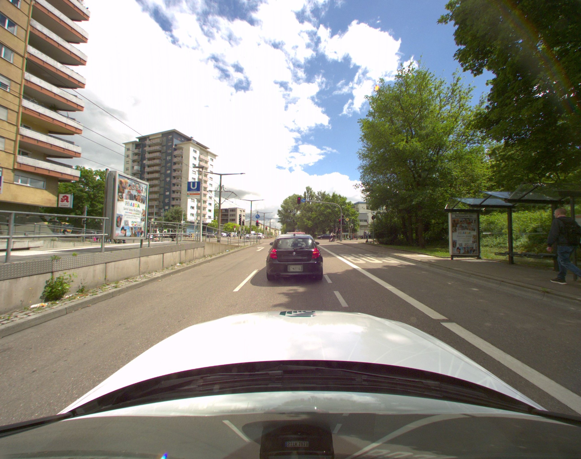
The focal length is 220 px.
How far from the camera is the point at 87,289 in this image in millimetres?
5012

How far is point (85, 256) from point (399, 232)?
22302mm

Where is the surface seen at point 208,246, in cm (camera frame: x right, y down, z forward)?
(-483, 103, 1216)

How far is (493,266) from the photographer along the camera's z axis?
319 inches

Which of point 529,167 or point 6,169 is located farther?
point 6,169

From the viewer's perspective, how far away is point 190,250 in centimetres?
1015

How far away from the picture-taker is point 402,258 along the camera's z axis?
1120cm

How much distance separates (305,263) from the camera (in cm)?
608

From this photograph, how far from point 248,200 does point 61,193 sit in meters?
32.3

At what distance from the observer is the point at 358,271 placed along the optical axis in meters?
7.78

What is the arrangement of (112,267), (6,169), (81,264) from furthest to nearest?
(6,169)
(112,267)
(81,264)

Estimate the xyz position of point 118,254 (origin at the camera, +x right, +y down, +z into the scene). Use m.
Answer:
(-4.84, 0.70, 5.96)

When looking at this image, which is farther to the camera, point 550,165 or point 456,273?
point 550,165

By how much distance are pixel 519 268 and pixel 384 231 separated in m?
14.3

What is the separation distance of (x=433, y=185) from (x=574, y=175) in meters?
12.3

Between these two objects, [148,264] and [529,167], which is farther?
[529,167]

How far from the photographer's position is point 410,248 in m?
16.5

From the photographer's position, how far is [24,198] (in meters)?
21.4

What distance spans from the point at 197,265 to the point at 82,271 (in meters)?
4.60

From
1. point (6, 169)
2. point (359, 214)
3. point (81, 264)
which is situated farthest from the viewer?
point (359, 214)

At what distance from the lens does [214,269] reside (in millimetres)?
8716

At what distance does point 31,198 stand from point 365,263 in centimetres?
3248

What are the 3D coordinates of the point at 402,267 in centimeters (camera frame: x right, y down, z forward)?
(424, 155, 859)
